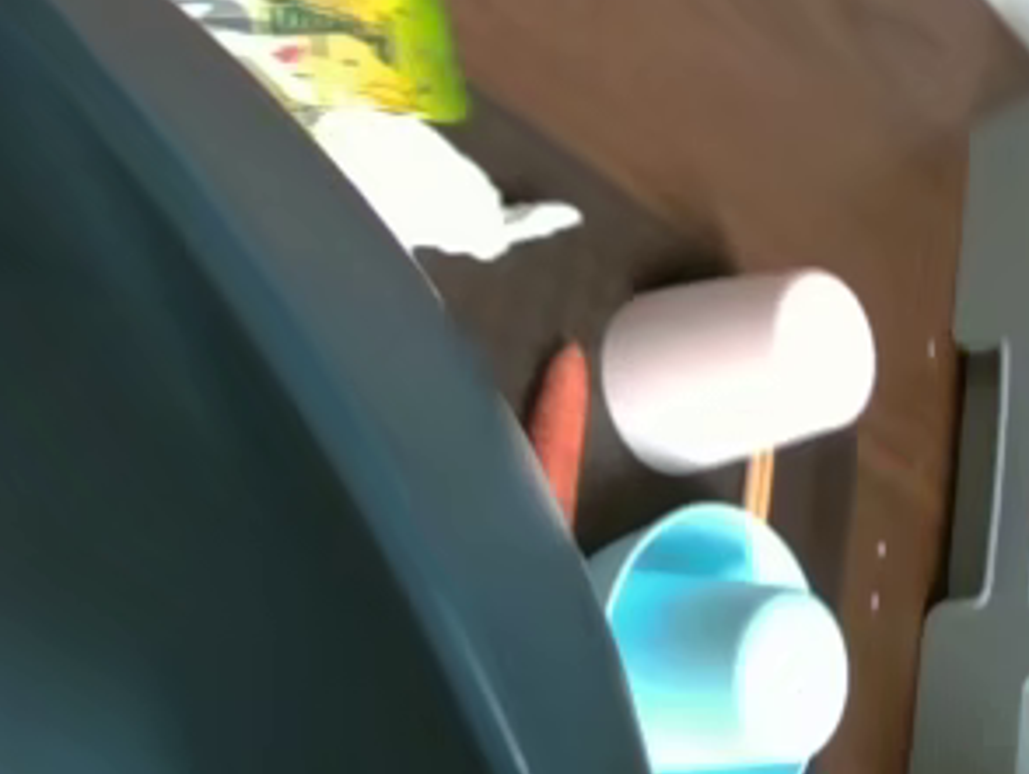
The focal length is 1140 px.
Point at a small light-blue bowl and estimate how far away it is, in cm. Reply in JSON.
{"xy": [708, 541], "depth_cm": 42.5}
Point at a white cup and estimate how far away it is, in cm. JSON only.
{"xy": [740, 355], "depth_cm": 40.4}
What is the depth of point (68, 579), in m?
0.11
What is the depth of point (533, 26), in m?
0.44
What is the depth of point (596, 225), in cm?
44.4
